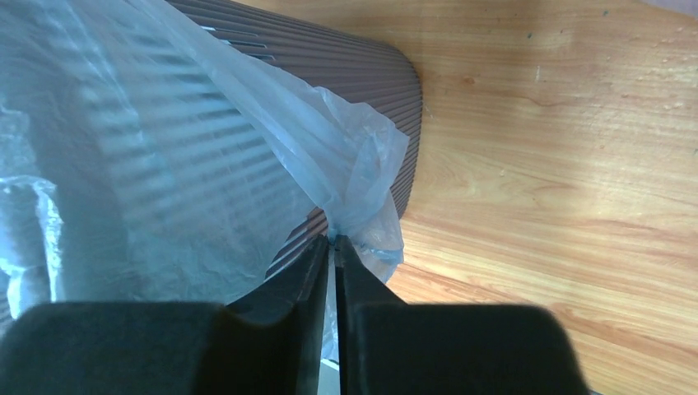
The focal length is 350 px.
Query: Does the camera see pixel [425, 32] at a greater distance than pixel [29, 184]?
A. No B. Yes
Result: B
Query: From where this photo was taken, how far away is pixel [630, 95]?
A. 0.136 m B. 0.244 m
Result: B
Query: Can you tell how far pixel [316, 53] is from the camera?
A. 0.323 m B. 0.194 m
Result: B
